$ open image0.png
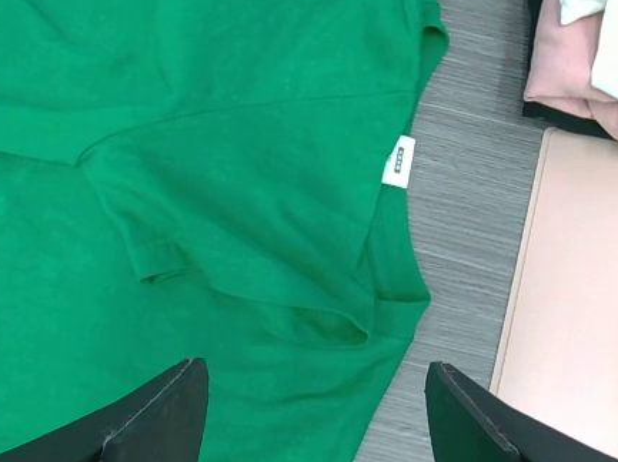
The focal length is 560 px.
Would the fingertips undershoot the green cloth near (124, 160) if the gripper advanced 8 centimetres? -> Yes.
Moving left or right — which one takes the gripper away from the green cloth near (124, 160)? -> right
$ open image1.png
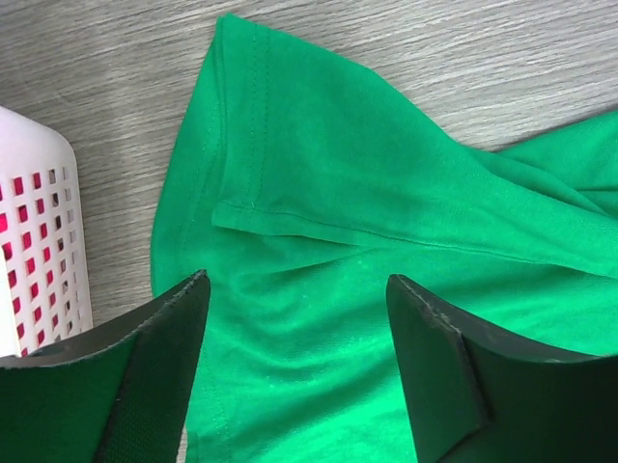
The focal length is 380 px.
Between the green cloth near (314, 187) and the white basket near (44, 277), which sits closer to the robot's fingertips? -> green cloth
